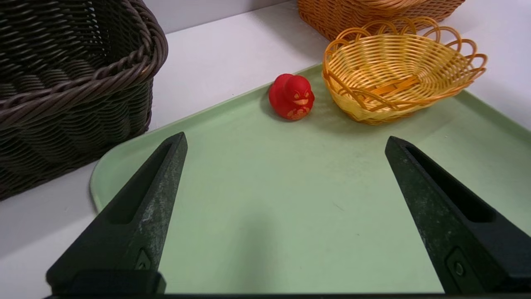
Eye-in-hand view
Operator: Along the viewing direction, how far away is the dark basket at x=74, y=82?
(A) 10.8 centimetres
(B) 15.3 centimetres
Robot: B
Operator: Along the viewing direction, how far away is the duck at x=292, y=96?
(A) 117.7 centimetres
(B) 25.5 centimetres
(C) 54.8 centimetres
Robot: B
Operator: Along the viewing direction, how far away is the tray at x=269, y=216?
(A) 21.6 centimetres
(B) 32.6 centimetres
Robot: A
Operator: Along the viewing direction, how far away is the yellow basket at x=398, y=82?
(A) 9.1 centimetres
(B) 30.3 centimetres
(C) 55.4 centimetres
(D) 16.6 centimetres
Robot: B
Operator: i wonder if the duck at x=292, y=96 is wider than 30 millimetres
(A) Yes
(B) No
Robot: A
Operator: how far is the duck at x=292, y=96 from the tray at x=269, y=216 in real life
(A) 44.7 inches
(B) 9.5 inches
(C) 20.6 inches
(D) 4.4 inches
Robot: D
